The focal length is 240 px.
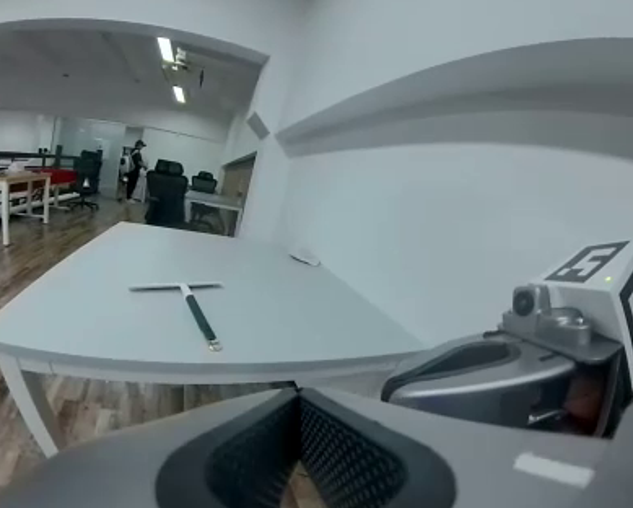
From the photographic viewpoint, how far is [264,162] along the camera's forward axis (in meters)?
1.850

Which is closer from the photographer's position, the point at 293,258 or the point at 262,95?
the point at 293,258

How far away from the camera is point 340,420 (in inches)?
2.86

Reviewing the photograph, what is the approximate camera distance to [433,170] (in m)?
0.703

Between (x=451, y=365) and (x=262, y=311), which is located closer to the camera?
(x=451, y=365)

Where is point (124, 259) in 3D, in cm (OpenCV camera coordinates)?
(-59.2, 0.9, 63.7)

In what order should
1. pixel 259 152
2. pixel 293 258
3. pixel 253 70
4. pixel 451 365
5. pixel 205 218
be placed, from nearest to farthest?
pixel 451 365 < pixel 293 258 < pixel 259 152 < pixel 253 70 < pixel 205 218

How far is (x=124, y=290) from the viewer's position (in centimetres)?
48.3

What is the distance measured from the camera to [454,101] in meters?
0.634

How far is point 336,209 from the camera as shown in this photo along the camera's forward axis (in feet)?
3.822

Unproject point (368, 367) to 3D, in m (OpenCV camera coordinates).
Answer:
(0.127, 0.268, 0.545)

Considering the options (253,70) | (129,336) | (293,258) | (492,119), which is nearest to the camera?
(129,336)

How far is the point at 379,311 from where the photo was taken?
80.3 centimetres

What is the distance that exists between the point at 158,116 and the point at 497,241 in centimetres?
590.8

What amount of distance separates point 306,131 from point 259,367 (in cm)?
148.5

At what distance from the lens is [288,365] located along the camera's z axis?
43.2 cm

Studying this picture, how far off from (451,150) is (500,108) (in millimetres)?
178

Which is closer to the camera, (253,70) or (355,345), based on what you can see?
(355,345)

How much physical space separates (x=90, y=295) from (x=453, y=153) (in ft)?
3.265

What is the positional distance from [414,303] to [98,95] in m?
6.539

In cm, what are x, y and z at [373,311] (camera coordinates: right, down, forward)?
(18.9, 18.9, 78.6)

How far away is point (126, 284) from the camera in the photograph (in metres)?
0.510

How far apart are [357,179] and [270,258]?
511 millimetres
